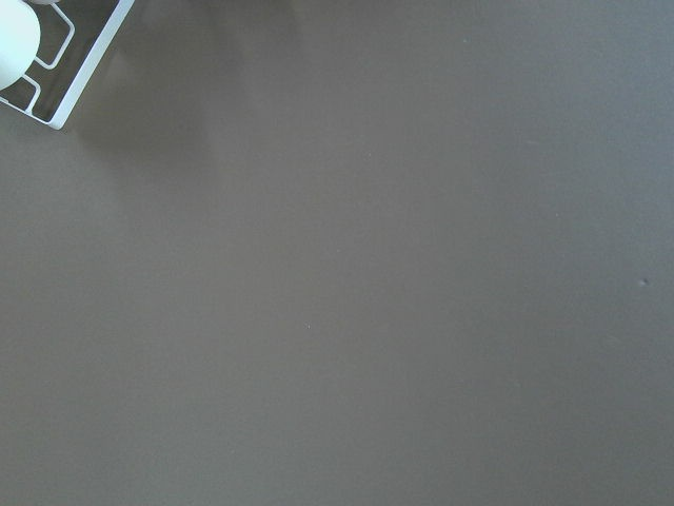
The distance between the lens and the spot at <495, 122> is 39.2 centimetres.
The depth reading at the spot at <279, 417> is 38.2 centimetres.
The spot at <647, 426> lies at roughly 36.1 centimetres from the camera.
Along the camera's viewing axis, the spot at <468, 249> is 38.4 centimetres out.
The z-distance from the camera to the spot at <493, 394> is 37.2 centimetres.
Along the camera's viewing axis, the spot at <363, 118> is 40.0 centimetres out.
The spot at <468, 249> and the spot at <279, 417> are 19.8 centimetres apart.
